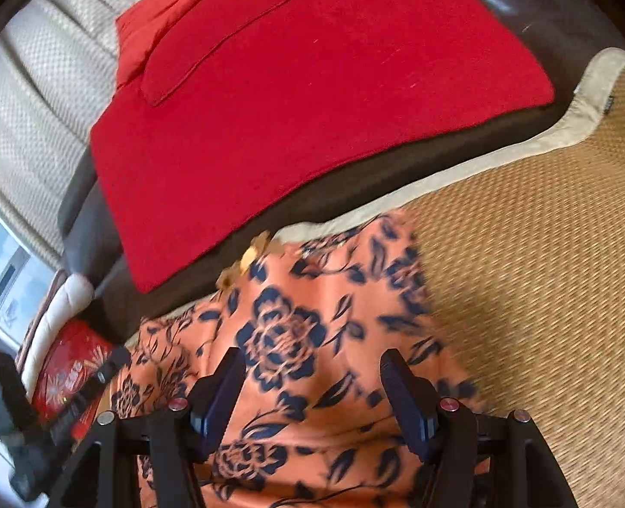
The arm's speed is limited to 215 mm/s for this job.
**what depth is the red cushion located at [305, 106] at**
28 centimetres

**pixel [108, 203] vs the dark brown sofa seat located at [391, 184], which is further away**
Pixel [108, 203]

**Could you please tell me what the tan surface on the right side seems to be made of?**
It seems to be made of a woven material, like a straw or rattan-style mat.

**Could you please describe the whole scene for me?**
A black gripper is positioned over an orange fabric with a dark blue floral pattern, which lies on a tan woven surface. Behind it are a bright red piece of fabric and a dark, leather-like piece of furniture. Pale textured material and part of a window are visible on the left.

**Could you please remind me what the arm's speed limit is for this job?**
215 mm/s

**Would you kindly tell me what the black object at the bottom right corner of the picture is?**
Part of the robot's gripper

